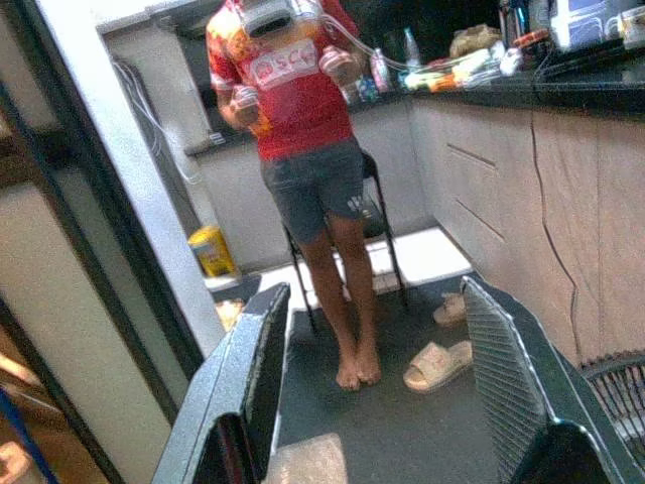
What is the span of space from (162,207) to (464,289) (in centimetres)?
108.1

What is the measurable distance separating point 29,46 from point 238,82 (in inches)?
23.37

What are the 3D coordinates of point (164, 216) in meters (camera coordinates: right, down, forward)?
(-0.421, -0.062, 1.071)

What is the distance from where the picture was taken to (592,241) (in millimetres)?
834

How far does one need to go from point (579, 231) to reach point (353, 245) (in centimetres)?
66.1

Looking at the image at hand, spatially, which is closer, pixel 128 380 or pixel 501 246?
pixel 128 380

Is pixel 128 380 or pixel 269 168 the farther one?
pixel 269 168

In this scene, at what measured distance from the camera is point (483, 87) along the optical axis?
112.1 cm

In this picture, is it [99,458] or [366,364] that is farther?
[366,364]

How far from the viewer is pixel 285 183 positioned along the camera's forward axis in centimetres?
127.8

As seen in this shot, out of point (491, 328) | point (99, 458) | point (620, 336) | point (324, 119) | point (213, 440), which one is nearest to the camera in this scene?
point (213, 440)

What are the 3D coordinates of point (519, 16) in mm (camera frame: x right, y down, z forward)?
(663, -766, 1404)

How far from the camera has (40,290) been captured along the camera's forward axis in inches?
33.58

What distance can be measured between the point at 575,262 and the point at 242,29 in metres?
1.068

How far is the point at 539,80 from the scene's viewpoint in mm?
865

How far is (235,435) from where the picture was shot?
70 millimetres

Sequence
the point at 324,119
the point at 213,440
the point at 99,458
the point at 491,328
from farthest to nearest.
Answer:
the point at 324,119
the point at 99,458
the point at 491,328
the point at 213,440

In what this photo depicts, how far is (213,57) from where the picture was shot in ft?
4.163

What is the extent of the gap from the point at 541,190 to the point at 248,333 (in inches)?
41.52

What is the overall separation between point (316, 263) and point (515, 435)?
1.290 metres

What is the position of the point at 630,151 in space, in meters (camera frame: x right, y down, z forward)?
(0.496, -0.144, 0.668)

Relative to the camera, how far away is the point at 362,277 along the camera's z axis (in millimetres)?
1386

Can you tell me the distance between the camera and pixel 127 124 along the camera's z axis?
3.315 feet
